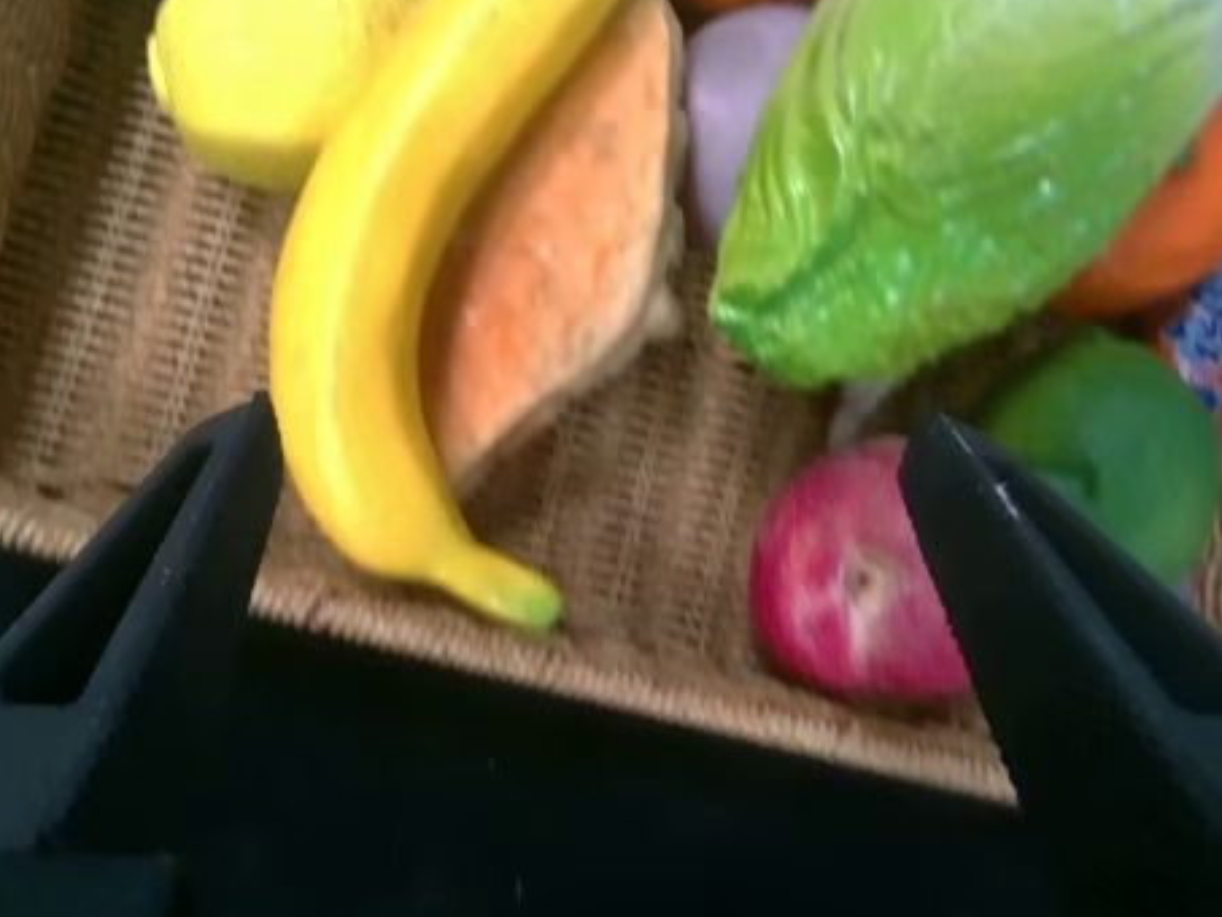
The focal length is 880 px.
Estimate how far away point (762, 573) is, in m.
0.23
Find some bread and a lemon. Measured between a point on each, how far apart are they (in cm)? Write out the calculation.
Bread: at (551, 300), depth ≈ 21.8 cm
Lemon: at (265, 47), depth ≈ 20.8 cm
Offset in the image plane ≈ 9.0 cm
Depth offset = 21.8 - 20.8 = 1.0 cm
Distance = sqrt(offset in the image plane^2 + depth offset^2) = sqrt(9.0^2 + 1.0^2) = 9.1 cm
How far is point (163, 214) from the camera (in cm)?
26.0
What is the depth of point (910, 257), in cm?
18.7
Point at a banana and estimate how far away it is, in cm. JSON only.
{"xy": [492, 39], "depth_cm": 19.4}
